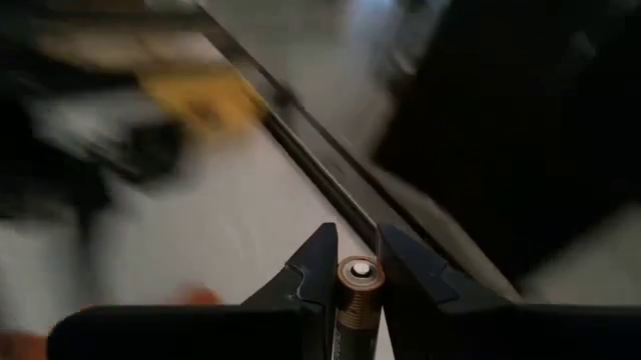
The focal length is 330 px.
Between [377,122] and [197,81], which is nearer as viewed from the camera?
[197,81]

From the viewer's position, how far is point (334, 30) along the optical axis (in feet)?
11.026

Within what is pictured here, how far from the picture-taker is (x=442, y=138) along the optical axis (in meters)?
1.509

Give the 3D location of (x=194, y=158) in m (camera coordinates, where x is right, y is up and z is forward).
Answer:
(-0.190, 0.034, 0.479)

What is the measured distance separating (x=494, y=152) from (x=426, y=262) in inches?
58.83

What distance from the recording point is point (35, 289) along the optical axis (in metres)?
0.304

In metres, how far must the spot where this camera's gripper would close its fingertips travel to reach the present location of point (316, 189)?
0.396

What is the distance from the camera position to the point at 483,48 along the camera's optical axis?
1256mm

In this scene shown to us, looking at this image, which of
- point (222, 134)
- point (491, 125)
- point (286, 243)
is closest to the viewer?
point (286, 243)

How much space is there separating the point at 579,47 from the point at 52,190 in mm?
1436

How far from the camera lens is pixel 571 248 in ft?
4.332

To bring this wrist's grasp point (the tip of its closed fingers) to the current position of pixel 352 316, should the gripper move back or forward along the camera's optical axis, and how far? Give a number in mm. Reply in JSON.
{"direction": "back", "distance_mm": 21}

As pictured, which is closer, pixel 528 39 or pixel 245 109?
pixel 245 109

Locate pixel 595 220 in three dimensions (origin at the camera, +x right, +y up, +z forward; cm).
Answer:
(102.2, -14.7, 121.1)

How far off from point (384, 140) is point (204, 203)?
4.717 ft

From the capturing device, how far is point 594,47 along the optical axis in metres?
1.063

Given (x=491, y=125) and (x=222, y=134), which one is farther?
(x=491, y=125)

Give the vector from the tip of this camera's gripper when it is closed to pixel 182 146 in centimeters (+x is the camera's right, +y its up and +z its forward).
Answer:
(-9.9, 4.1, 9.4)

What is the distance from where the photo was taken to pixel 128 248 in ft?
1.171

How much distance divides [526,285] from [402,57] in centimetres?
238.1

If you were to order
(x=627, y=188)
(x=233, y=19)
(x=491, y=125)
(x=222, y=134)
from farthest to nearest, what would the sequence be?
1. (x=233, y=19)
2. (x=491, y=125)
3. (x=627, y=188)
4. (x=222, y=134)

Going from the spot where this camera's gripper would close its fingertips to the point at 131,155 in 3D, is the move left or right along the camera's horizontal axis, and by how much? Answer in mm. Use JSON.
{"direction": "left", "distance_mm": 123}

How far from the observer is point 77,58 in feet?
1.837

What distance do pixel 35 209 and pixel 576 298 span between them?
83.88 inches

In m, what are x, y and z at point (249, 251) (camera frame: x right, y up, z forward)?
(-0.090, -0.085, 0.397)

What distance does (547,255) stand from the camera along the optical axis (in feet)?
4.545

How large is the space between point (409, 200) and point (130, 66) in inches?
56.54
